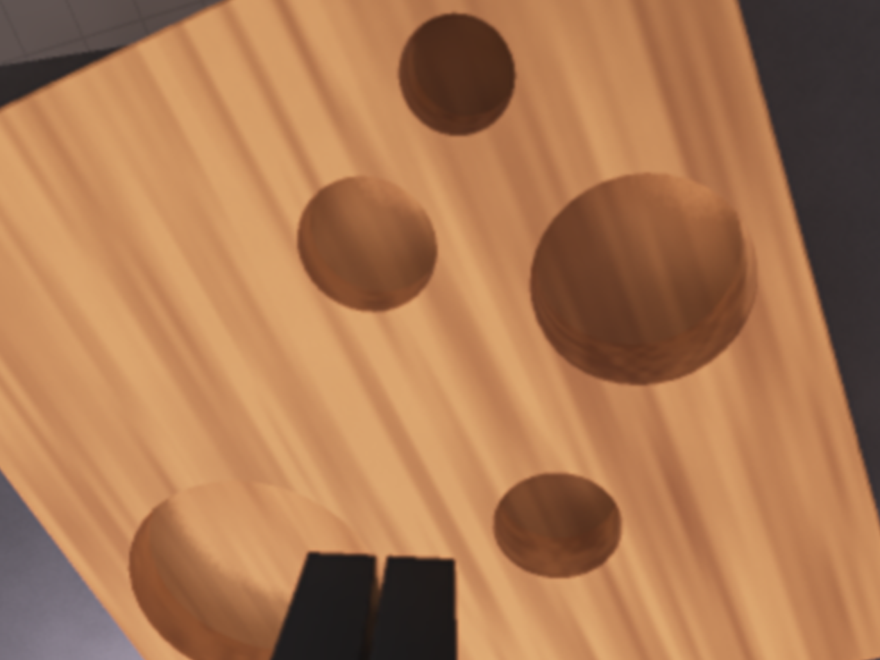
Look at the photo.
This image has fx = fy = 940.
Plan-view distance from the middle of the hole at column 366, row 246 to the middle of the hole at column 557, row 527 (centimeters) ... 5.7
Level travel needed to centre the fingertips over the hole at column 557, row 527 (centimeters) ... 3.1
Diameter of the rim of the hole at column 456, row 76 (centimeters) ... 1.6
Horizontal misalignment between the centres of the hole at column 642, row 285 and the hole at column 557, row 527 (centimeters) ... 4.5
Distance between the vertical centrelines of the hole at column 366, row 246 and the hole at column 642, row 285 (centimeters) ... 4.1
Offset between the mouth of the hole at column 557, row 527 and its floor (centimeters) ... 1.2
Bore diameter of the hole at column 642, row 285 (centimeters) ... 3.3
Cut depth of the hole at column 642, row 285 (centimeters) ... 1.5
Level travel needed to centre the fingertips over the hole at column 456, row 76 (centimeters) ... 4.9
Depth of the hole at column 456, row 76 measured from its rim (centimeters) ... 1.4
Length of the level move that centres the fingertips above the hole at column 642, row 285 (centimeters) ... 3.6
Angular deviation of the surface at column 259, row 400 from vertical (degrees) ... 90
